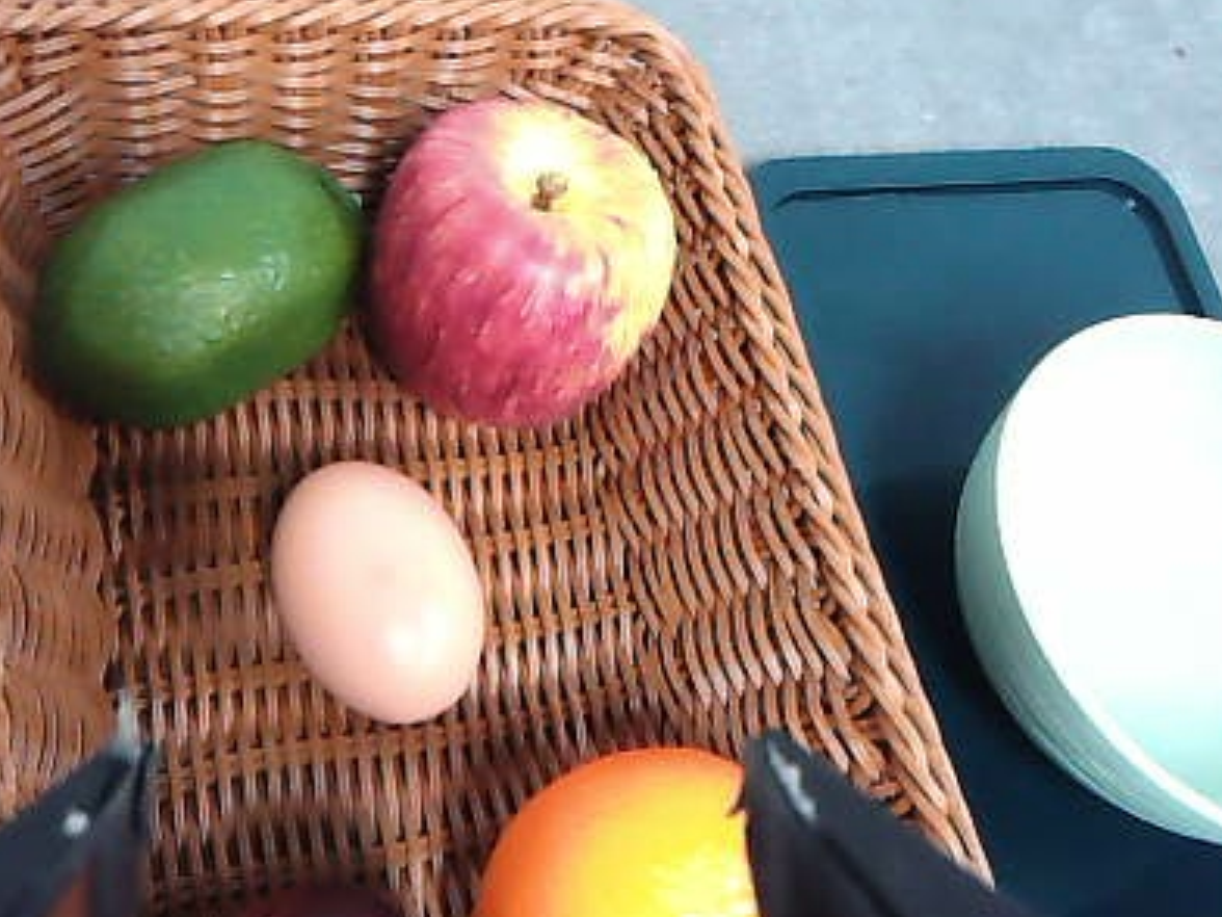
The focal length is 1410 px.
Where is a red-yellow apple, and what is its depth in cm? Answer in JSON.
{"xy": [528, 235], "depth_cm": 30.7}
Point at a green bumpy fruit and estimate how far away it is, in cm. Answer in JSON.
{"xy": [210, 276], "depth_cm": 30.2}
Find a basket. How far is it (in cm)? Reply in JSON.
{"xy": [674, 556], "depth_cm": 34.9}
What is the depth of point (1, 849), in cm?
10.3
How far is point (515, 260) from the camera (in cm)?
30.6
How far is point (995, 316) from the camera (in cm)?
43.8
